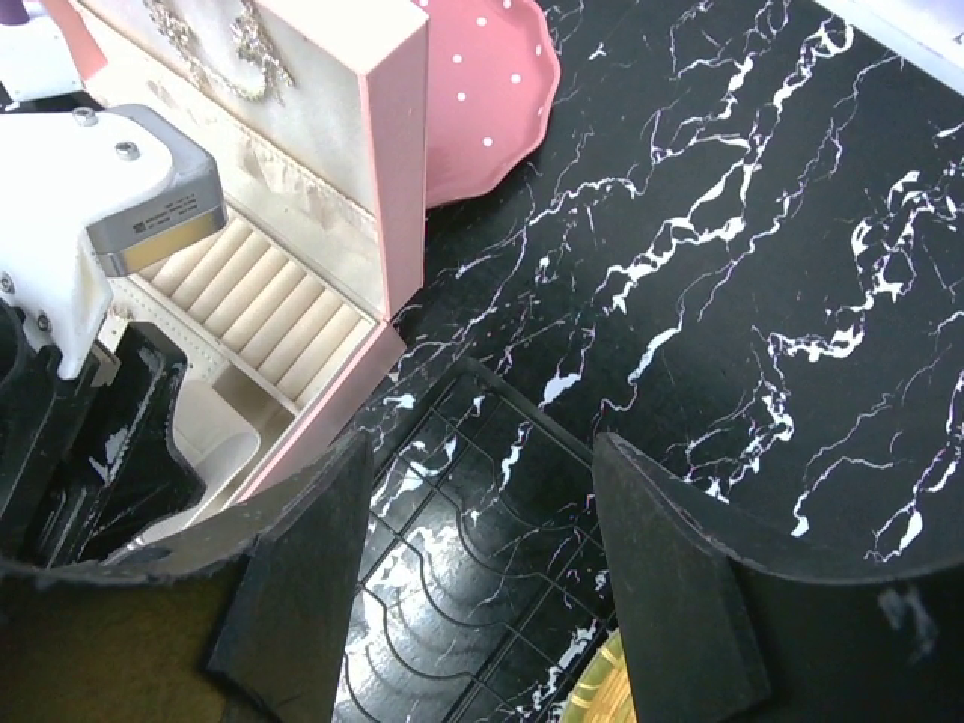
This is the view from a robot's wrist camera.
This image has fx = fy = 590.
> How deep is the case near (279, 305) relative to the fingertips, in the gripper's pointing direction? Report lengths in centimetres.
The case near (279, 305) is 15.6cm ahead.
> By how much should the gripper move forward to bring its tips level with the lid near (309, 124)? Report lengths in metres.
Roughly 0.133m.
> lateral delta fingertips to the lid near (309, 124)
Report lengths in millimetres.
66mm to the left, roughly.
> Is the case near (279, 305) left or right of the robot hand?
The answer is left.
